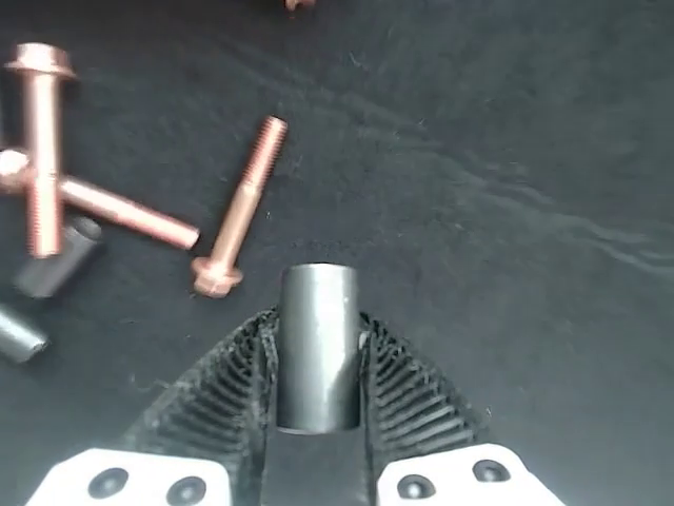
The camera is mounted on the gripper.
3D dist the point at (x=641, y=359) to the point at (x=119, y=220):
24.1 centimeters
the point at (x=641, y=359) observed depth:
22.5 centimeters
camera depth of the point at (x=284, y=103):
18.9 centimeters
